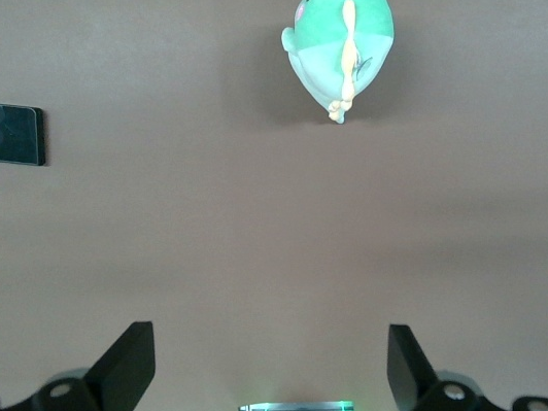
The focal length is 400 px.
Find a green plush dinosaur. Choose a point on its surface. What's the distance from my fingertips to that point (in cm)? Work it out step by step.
Where the fingertips would meet: pixel (275, 334), depth: about 16.4 cm
Green plush dinosaur: pixel (340, 38), depth: about 38.1 cm
Forward = object depth - fingertip depth = 38.1 - 16.4 = 21.7 cm
Right of the fingertips: about 4.8 cm
Down from the fingertips: about -20.4 cm
Straight-line distance = sqrt(forward^2 + right^2 + down^2) = sqrt(21.7^2 + 4.8^2 + (-20.4)^2) = 30.2 cm
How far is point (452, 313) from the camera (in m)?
0.635
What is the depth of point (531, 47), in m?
0.550
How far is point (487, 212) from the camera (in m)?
0.600
